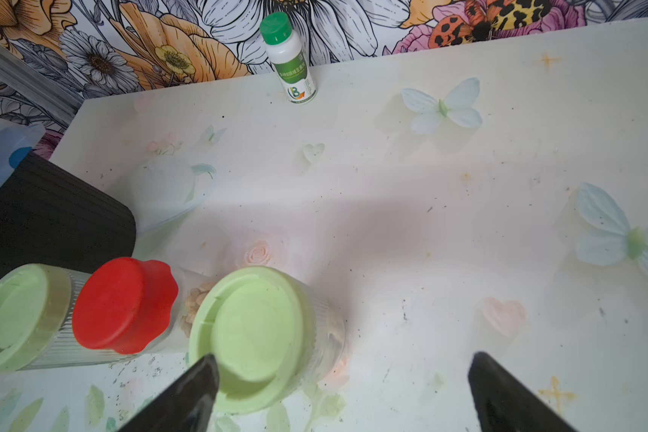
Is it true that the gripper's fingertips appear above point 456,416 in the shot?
yes

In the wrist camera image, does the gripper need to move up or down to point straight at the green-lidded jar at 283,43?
up

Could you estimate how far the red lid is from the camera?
0.189 meters

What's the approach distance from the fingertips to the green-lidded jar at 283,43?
0.331 meters

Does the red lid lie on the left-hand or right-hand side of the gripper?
left

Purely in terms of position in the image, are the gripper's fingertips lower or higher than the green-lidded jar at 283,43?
lower

